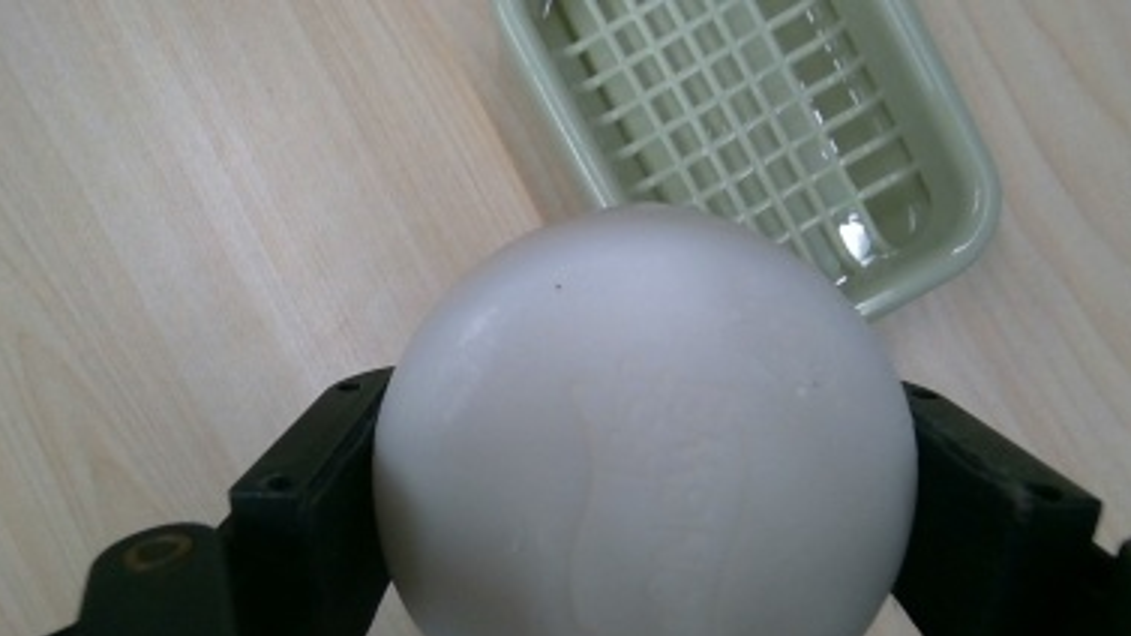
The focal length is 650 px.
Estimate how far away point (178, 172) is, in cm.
18.8
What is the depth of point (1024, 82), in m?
0.176
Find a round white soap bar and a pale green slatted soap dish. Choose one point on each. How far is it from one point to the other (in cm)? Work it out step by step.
Round white soap bar: pixel (646, 436), depth ≈ 6.7 cm
Pale green slatted soap dish: pixel (766, 112), depth ≈ 17.3 cm
Gap across the image ≈ 8.7 cm
Depth gap = 17.3 - 6.7 = 10.6 cm
Distance = √(gap across the image² + depth gap²) = √(8.7² + 10.6²) = 13.7 cm
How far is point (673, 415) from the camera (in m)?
0.067
